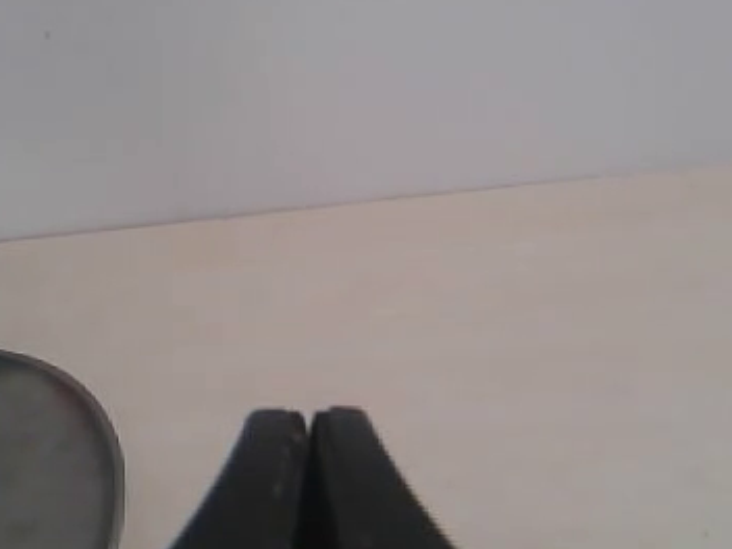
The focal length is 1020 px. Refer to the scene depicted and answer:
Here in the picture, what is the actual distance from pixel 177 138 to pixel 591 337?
0.253 metres

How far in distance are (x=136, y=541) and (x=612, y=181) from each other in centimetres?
30.5

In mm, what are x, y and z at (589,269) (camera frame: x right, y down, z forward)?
(106, -3, 496)

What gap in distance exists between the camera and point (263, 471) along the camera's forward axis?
100mm

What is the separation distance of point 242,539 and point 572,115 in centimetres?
47.2

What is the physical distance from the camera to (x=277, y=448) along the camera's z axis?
0.105 m

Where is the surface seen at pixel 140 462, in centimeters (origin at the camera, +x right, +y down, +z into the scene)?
(-9.7, 8.1, 44.5)

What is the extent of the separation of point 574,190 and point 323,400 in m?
0.190

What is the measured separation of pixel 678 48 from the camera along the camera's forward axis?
0.503m

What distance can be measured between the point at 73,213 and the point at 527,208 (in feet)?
0.879

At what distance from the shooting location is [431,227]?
548 millimetres

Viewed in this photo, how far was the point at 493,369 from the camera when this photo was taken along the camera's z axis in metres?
0.452

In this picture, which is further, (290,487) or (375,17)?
(375,17)

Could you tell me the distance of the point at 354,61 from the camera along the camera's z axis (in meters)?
0.525

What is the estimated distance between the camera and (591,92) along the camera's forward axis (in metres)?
0.523

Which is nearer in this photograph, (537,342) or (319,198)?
(537,342)

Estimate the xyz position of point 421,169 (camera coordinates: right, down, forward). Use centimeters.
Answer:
(3.0, -5.8, 56.3)

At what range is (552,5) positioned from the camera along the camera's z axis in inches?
19.45

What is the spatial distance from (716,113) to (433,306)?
17.5 cm

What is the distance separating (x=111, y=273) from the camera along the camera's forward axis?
0.571 meters

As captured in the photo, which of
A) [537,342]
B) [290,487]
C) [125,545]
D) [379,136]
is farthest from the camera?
[379,136]

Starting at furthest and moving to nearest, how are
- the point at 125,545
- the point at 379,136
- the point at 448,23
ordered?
the point at 379,136, the point at 448,23, the point at 125,545

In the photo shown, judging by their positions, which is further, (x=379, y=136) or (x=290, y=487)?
(x=379, y=136)
